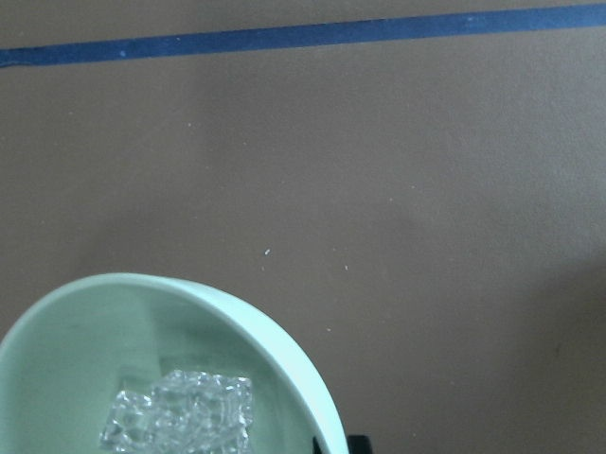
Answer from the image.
Range to the spot at 464,290?
A) 37.1 cm
B) 69.0 cm
C) 20.0 cm
D) 128.2 cm

C) 20.0 cm

Under 9.1 cm from the camera, the spot at 88,221?
A) No
B) Yes

A) No

What's the range from the camera to the spot at 249,128?
A) 39.3 cm
B) 141.1 cm
C) 74.5 cm
D) 20.7 cm

D) 20.7 cm

Camera distance of the spot at 497,125?
A) 11.1 cm
B) 64.9 cm
C) 20.0 cm
D) 36.0 cm

C) 20.0 cm

distance from camera to the spot at 256,423?
A) 11.6 cm
B) 18.5 cm
C) 7.3 cm

B) 18.5 cm

Estimate depth: the spot at 578,19.
A) 19.8 cm
B) 33.3 cm

A) 19.8 cm

Compute the depth of the spot at 33,148 in camera coordinates.
A) 21.4 cm
B) 83.6 cm
C) 42.4 cm

A) 21.4 cm

